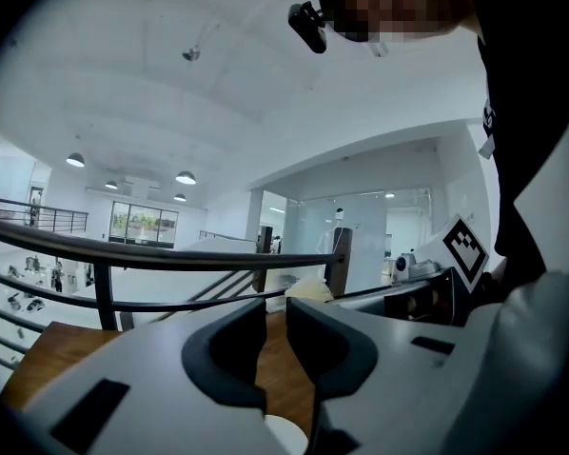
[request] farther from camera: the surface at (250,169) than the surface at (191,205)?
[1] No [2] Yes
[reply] 1
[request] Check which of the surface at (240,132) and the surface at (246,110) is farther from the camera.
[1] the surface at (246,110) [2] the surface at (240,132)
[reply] 2
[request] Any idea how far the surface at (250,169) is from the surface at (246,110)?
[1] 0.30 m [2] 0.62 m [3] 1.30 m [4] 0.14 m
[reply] 3
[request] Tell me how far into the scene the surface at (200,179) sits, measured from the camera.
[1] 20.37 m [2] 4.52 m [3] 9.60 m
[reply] 2
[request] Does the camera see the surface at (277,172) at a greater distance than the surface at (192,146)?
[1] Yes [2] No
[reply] 2
